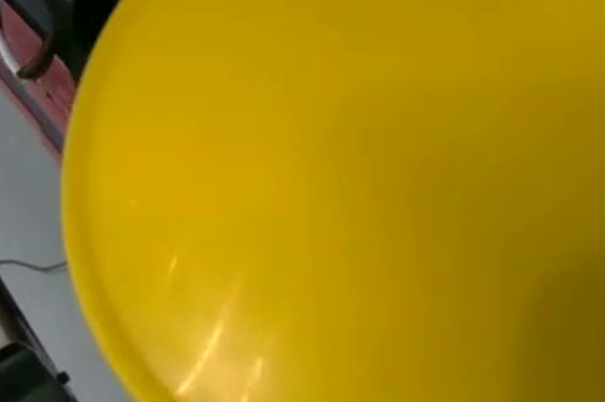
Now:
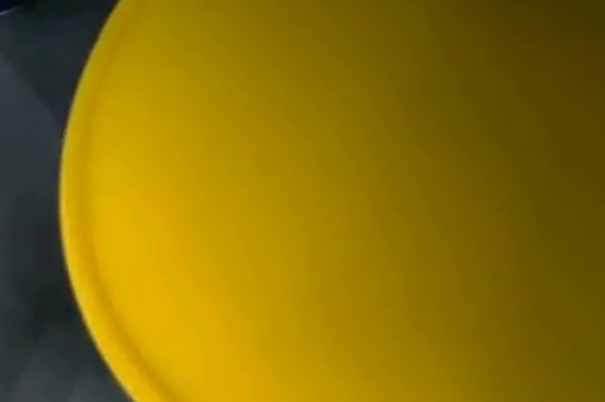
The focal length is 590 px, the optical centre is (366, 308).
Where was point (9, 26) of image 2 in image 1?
out of view
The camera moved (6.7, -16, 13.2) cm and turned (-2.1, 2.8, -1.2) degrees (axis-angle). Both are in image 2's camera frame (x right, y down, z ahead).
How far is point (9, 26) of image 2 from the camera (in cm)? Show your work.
In image 1: out of view, so can't triangulate
Estimated depth ≈ 36.9 cm
